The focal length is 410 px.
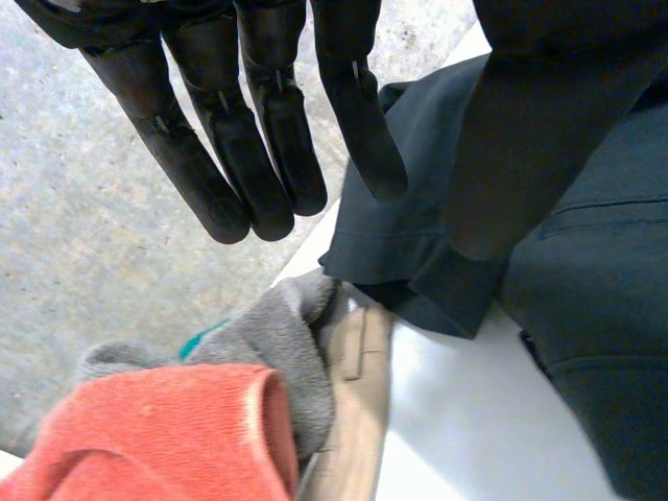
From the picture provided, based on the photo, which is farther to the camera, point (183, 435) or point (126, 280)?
point (126, 280)

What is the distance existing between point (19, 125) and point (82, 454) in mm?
415

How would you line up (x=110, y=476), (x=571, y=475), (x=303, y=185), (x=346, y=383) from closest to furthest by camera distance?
1. (x=303, y=185)
2. (x=571, y=475)
3. (x=110, y=476)
4. (x=346, y=383)

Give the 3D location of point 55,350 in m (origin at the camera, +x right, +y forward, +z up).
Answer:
(-0.347, 0.505, -0.120)

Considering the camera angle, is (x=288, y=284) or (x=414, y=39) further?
(x=414, y=39)

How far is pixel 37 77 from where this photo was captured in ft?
1.511

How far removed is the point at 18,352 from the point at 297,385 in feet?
1.402

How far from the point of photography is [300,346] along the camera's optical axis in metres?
0.280

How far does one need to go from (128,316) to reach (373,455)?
42.1 cm

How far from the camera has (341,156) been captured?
0.612 m

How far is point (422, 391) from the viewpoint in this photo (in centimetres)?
23.7

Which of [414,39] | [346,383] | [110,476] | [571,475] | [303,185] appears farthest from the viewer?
[414,39]

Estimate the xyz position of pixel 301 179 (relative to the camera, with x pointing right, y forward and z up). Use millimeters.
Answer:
(-12, 140, 26)

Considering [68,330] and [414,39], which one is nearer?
[68,330]

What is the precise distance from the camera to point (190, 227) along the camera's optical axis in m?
0.544

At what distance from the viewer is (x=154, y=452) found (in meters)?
0.201

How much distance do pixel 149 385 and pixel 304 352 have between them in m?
0.100

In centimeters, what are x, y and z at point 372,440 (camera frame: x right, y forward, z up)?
(2.1, 23.1, -10.6)

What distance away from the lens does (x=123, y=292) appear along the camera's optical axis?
52.4cm

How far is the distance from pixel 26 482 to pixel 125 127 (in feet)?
1.322

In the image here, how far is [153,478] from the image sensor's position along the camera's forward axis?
19.9 cm

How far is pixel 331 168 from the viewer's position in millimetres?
610

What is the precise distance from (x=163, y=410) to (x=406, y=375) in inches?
5.45
